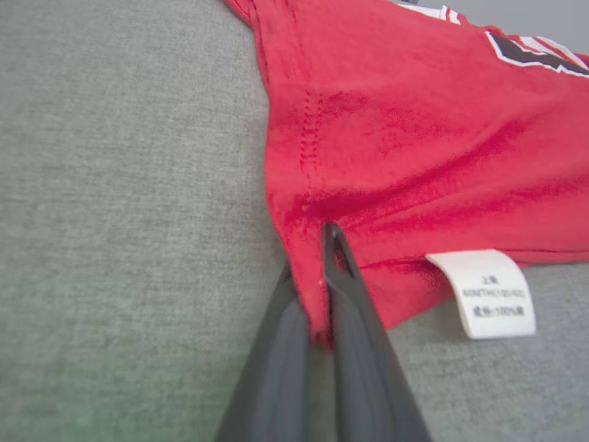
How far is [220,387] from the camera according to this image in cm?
7.8

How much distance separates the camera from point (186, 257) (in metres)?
0.092

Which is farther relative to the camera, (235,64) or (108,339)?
(235,64)

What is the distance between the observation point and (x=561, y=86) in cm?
16.4

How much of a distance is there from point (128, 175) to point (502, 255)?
126 millimetres

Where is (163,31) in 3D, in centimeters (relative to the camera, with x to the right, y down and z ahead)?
(-6.5, -9.4, 15.2)

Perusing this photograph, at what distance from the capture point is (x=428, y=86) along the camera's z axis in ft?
0.477

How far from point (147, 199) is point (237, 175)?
29 mm

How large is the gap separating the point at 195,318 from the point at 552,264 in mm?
135

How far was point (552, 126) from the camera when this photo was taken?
14.7cm

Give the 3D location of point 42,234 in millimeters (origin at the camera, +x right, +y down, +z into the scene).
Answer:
(-71, 4, 90)

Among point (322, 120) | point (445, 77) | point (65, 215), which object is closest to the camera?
point (65, 215)

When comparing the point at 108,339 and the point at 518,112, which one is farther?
the point at 518,112

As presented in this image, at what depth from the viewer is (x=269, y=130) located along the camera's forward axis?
121mm

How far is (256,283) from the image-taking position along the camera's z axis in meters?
0.091

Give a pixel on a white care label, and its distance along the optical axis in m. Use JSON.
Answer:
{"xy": [491, 295], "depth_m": 0.082}

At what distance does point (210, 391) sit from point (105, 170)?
0.076 meters

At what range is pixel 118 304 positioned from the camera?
0.275 feet
